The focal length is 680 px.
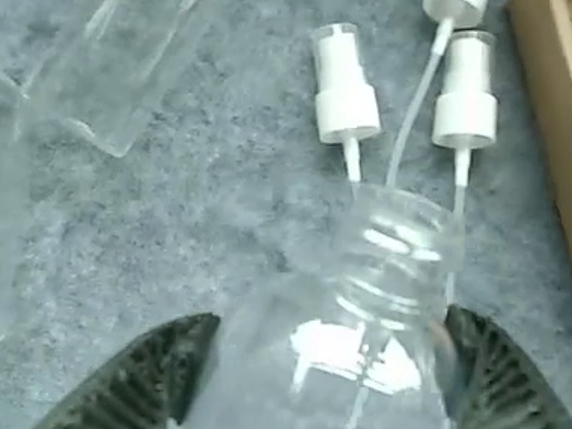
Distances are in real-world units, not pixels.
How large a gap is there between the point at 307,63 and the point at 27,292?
138 millimetres

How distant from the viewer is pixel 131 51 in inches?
10.53

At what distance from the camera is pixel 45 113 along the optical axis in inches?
10.42

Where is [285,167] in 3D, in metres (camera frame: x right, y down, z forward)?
(0.000, -0.018, 0.264)

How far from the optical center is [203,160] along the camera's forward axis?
0.26 meters

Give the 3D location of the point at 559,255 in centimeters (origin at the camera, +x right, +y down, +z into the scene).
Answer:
(10.6, 1.6, 26.2)

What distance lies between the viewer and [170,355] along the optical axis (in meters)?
0.11

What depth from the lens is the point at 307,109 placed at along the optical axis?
266 mm

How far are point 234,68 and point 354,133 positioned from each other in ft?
0.19

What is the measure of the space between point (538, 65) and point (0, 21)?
20.7 cm

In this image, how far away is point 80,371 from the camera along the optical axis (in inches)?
10.04

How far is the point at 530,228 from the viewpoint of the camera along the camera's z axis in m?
0.26

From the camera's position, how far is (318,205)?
0.26 m

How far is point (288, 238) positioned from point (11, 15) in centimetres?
14.0
